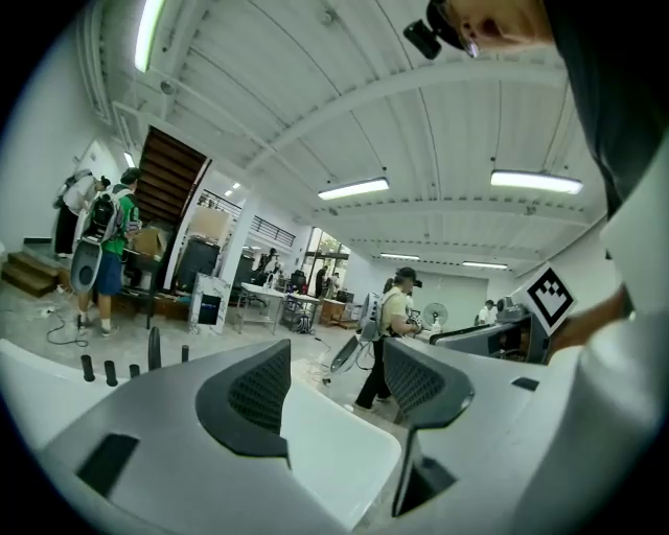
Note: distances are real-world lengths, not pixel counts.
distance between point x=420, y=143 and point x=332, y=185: 1.66 m
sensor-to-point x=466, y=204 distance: 1.94 m
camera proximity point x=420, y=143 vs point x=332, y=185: point x=420, y=143
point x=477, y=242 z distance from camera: 2.99 m
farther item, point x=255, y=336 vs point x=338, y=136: point x=255, y=336
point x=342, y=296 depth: 4.59 m
